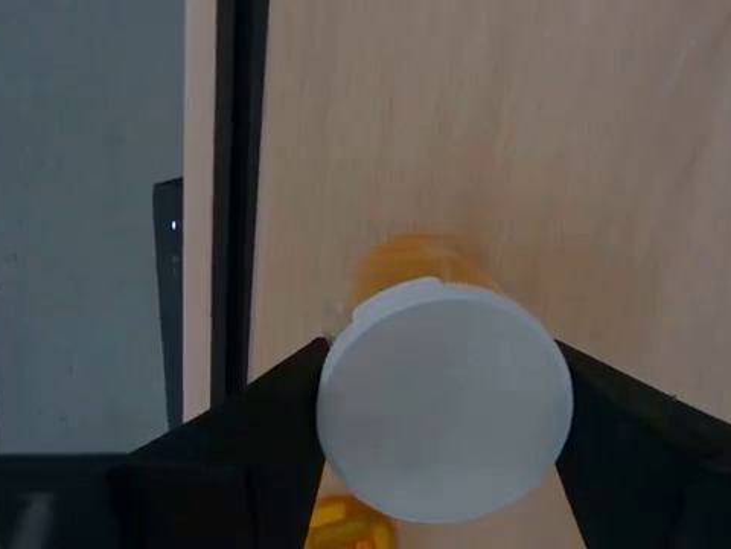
what is distance between the white-capped bottle at <445, 401> and the surface at <239, 473>
Give it in inches.
Answer: It comes to 1.5 inches.
I'd like the distance from the camera to the surface at <489, 449>. Give it in inches.
Answer: About 3.2 inches.
From where this photo was taken, how far away is the white-capped bottle at <445, 401> (inches)?
Answer: Estimated at 3.2 inches.
